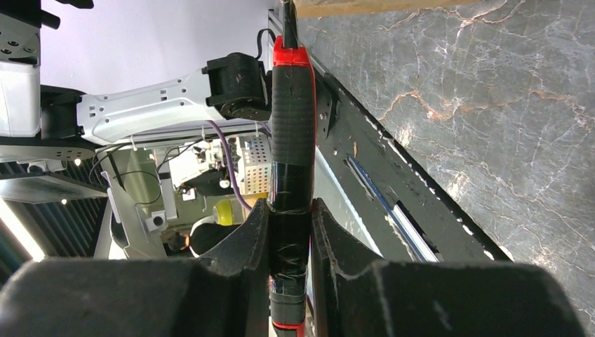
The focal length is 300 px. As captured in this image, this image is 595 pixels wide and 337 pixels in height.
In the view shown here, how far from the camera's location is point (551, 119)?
0.151 metres

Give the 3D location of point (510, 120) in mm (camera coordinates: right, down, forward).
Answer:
(123, -28, 172)

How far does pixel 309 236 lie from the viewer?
0.124 m

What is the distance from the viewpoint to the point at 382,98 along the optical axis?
0.296 metres

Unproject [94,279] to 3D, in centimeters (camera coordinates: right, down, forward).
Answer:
(-2.2, 1.2, 3.3)

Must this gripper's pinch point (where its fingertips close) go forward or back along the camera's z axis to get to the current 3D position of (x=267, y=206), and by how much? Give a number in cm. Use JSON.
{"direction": "back", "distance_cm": 2.1}

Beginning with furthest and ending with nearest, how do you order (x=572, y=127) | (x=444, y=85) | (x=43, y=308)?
(x=444, y=85), (x=572, y=127), (x=43, y=308)

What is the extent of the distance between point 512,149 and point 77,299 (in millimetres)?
206

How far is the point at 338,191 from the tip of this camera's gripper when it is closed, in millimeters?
282

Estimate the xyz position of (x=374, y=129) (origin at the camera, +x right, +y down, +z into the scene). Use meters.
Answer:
(0.082, -0.042, 0.317)

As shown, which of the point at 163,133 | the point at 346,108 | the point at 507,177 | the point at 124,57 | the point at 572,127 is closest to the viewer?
the point at 572,127

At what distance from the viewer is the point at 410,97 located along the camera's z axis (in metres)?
0.255

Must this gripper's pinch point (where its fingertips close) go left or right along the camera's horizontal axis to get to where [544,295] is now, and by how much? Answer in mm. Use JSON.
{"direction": "right", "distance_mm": 28}

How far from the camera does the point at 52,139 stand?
40.4 centimetres

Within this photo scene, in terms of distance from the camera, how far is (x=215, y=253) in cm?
8.3

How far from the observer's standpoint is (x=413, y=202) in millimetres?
270

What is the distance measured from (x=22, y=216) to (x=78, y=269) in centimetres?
391.0

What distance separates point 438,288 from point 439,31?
23.0 cm

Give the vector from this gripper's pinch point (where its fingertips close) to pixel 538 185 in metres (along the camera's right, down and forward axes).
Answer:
(0.132, -0.008, 0.012)

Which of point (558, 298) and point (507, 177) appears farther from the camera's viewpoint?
point (507, 177)

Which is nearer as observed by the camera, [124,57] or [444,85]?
[444,85]

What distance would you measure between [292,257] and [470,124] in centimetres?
15.5

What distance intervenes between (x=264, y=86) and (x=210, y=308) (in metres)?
0.423

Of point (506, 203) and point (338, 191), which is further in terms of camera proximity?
point (338, 191)

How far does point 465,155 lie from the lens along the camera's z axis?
207mm

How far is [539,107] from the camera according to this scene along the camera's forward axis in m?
0.156

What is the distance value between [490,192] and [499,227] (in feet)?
0.072
